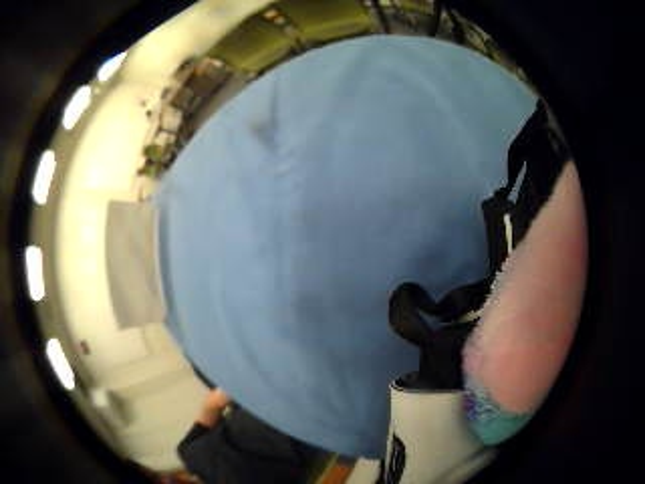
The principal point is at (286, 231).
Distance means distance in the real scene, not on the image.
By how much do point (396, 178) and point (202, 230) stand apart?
216mm

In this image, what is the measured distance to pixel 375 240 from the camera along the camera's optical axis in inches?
3.37

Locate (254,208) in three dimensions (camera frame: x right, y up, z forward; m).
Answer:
(-0.028, 0.021, 0.139)

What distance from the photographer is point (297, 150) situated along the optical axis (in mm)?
115

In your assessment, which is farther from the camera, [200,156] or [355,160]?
[200,156]

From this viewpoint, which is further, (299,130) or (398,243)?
(299,130)

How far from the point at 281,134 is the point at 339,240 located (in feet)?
0.34

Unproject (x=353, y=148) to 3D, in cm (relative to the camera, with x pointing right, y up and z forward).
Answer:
(4.4, 5.5, 9.0)

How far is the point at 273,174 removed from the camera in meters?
0.13

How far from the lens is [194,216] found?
0.698ft

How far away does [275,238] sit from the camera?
12.9 centimetres

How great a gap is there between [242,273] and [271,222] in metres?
0.06

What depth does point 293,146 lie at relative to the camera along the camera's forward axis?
0.12 meters

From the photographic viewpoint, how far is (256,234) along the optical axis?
140mm

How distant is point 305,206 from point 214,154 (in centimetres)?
16.0

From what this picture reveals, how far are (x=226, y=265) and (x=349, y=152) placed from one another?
0.519 feet

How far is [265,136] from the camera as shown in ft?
0.44

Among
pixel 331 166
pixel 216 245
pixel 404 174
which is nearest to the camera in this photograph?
pixel 404 174

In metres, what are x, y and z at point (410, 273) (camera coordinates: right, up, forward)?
(0.071, -0.024, 0.073)

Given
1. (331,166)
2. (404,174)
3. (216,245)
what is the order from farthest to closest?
(216,245)
(331,166)
(404,174)

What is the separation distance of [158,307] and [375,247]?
1.585 feet

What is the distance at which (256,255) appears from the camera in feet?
0.46

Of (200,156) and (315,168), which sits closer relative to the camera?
(315,168)
